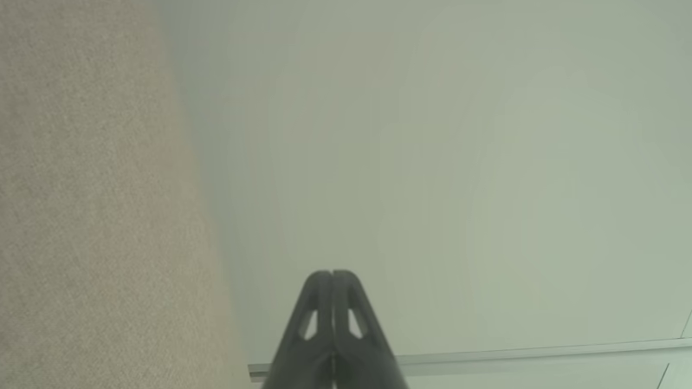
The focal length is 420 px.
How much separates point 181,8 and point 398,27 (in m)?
0.33

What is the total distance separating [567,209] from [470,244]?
0.626 ft

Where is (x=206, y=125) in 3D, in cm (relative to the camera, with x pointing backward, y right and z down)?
(-72.3, -23.1, -11.3)

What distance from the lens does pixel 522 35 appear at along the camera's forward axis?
699 mm

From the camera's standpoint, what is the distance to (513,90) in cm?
73.0

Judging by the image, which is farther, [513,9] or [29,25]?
[513,9]

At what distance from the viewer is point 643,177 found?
2.608 ft

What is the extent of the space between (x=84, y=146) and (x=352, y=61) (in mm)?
526

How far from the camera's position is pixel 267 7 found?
0.67 meters

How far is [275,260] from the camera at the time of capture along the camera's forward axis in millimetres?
823

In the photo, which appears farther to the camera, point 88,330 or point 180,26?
point 180,26

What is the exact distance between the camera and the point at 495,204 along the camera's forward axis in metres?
0.81

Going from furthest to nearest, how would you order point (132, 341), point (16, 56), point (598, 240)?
point (598, 240) → point (132, 341) → point (16, 56)

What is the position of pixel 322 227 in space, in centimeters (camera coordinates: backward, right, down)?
(-80.4, -4.4, 6.3)

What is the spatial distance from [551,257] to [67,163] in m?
0.86

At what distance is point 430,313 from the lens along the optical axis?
89.4cm

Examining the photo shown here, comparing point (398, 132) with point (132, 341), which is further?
point (398, 132)

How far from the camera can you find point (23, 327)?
0.17 m

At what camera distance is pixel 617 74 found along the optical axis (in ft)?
2.38

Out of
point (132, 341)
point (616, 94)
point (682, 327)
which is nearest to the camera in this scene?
point (132, 341)

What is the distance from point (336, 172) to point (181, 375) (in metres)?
0.51

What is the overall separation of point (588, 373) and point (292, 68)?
95.5 centimetres

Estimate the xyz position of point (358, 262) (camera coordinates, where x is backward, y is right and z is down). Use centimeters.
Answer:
(-83.3, 2.6, 13.6)
